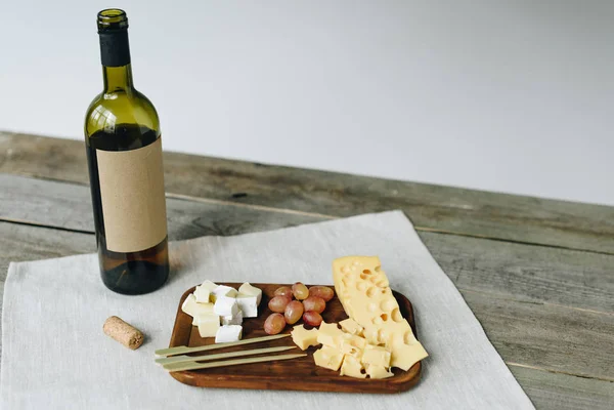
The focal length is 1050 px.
<question>From the cork seen at column 123, row 332, how far is the wooden skewer seen at column 226, row 362, in cm? Roughly is fine.</question>
<answer>Approximately 11 cm.</answer>
<question>Now find how far the wine bottle seen at column 126, row 171 is from the holey cheese wedge seen at column 376, row 308. (Unit: cm) Roughly is fine.</question>
<answer>Roughly 28 cm in a straight line.</answer>
<question>I'd like to know the distance between pixel column 405, row 17 and pixel column 515, row 349. (Unit: cm) Roughly is fine.</question>
<answer>approx 48 cm</answer>
<question>What is the Euclidean distance between pixel column 418, row 29 and pixel column 239, row 33, in cm? Roughly is fine.</question>
<answer>Estimated: 24 cm.</answer>
